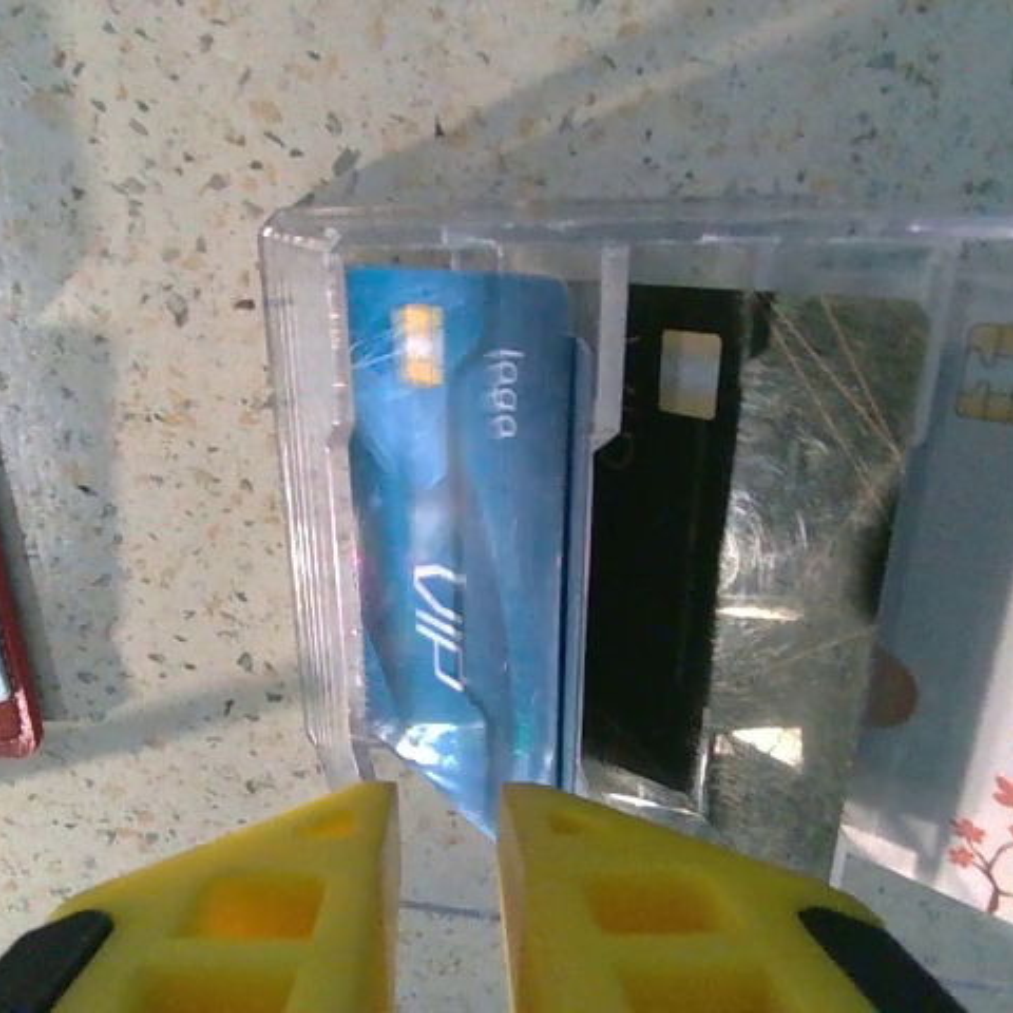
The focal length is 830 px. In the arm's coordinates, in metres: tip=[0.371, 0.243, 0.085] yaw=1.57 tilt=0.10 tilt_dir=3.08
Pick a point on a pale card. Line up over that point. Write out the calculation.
Pale card: pixel (1003, 636)
Spot straight below the gripper: (444, 652)
Gap right in the picture ≈ 0.070 m
Gap up in the picture ≈ 0.014 m
Picture right, in the arm's axes = (cos(yaw), sin(yaw)) = (cos(1.57), sin(1.57)) = (0.001, 1.000)
Picture up, in the arm's axes = (-sin(yaw), cos(yaw)) = (-1.000, 0.001)
Move = gap right * picture right + gap up * picture up = 0.070 * (0.001, 1.000) + 0.014 * (-1.000, 0.001) = (-0.014, 0.070) m
New position = tip + move = (0.371, 0.243) + (-0.014, 0.070) = (0.357, 0.313) m
Length of the move = sqrt((-0.014)^2 + 0.070^2) = 0.071 m
Lined up already (within 0.02 m)? 0.071 >= 0.02, so no
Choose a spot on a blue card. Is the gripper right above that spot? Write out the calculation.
Blue card: pixel (454, 549)
Spot straight below the gripper: (444, 652)
Gap right in the picture ≈ 0.002 m
Gap up in the picture ≈ 0.017 m
Picture right, in the arm's axes = (cos(yaw), sin(yaw)) = (cos(1.57), sin(1.57)) = (0.001, 1.000)
Picture up, in the arm's axes = (-sin(yaw), cos(yaw)) = (-1.000, 0.001)
Move = gap right * picture right + gap up * picture up = 0.002 * (0.001, 1.000) + 0.017 * (-1.000, 0.001) = (-0.017, 0.002) m
New position = tip + move = (0.371, 0.243) + (-0.017, 0.002) = (0.354, 0.245) m
Length of the move = sqrt((-0.017)^2 + 0.002^2) = 0.017 m
Lined up (within 0.02 m)? 0.017 < 0.02, so yes
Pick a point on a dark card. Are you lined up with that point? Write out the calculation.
Dark card: pixel (655, 572)
Spot straight below the gripper: (444, 652)
Gap right in the picture ≈ 0.029 m
Gap up in the picture ≈ 0.018 m
Picture right, in the arm's axes = (cos(yaw), sin(yaw)) = (cos(1.57), sin(1.57)) = (0.001, 1.000)
Picture up, in the arm's axes = (-sin(yaw), cos(yaw)) = (-1.000, 0.001)
Move = gap right * picture right + gap up * picture up = 0.029 * (0.001, 1.000) + 0.018 * (-1.000, 0.001) = (-0.018, 0.029) m
New position = tip + move = (0.371, 0.243) + (-0.018, 0.029) = (0.353, 0.272) m
Length of the move = sqrt((-0.018)^2 + 0.029^2) = 0.034 m
Lined up (within 0.02 m)? 0.034 >= 0.02, so no
